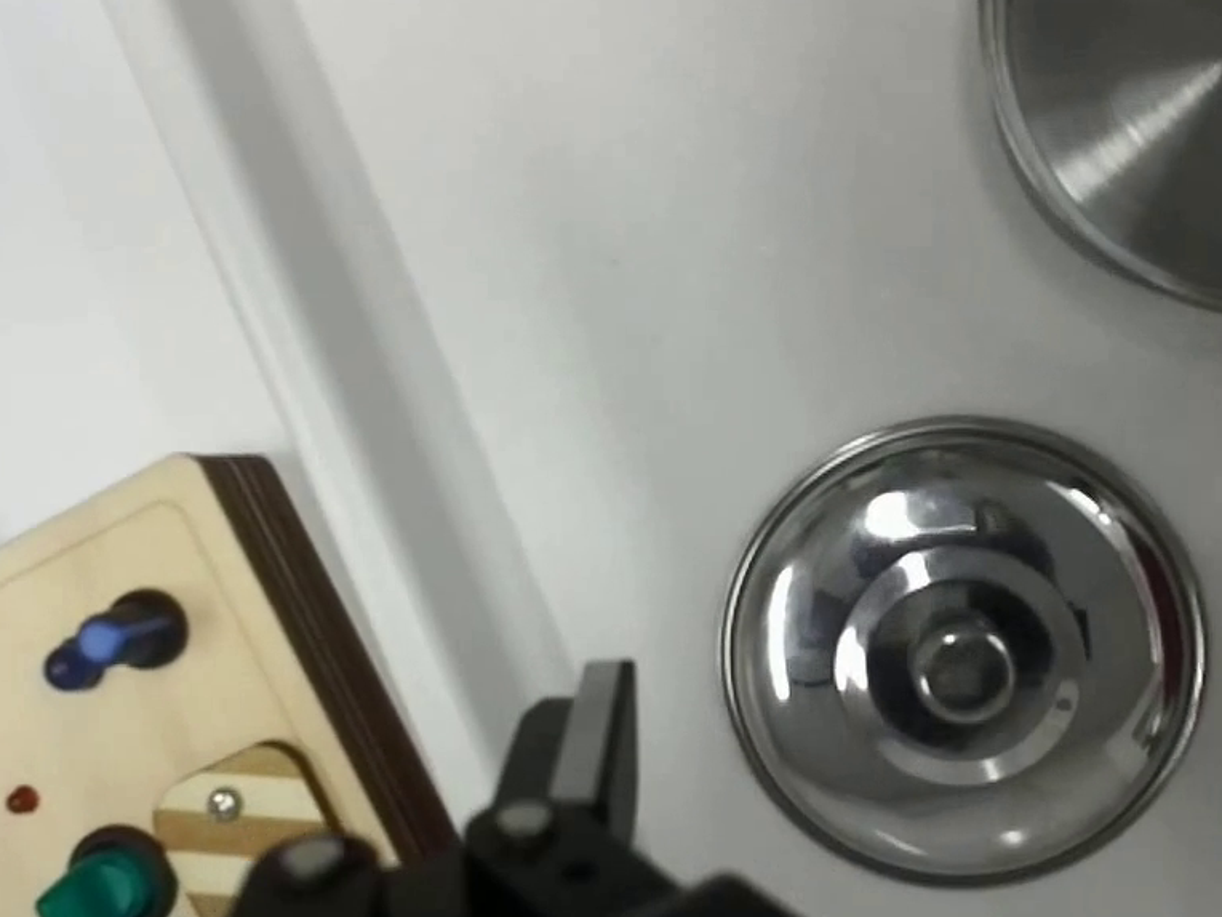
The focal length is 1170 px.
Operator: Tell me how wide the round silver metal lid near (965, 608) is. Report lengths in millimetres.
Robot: 93 mm wide.
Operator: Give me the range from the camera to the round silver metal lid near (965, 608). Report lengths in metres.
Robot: About 0.228 m from the camera.
